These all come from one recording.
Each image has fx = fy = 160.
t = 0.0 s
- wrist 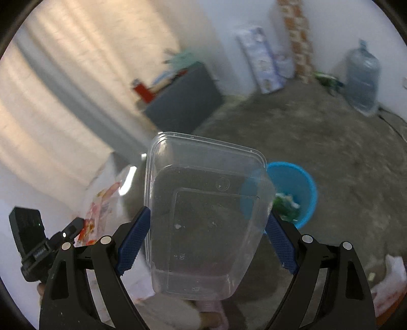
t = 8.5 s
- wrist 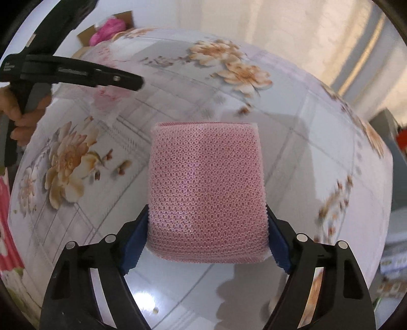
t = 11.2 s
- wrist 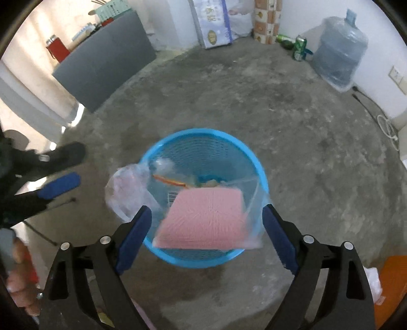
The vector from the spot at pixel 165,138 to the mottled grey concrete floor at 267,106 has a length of 43 cm.
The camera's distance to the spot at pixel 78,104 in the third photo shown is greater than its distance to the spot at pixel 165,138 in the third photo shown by 44 cm.
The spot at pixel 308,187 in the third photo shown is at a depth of 42 cm.
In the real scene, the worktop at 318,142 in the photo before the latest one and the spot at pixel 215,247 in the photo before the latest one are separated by 14 cm, point to point.
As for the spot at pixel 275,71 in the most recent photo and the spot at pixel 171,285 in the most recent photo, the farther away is the spot at pixel 275,71 in the most recent photo.
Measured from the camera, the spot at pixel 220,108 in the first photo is 114 cm away.
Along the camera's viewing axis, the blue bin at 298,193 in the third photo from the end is 50 cm out.
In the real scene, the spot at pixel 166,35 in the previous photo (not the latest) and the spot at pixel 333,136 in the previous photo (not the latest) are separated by 34 cm, point to point.
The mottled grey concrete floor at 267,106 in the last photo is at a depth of 54 cm.
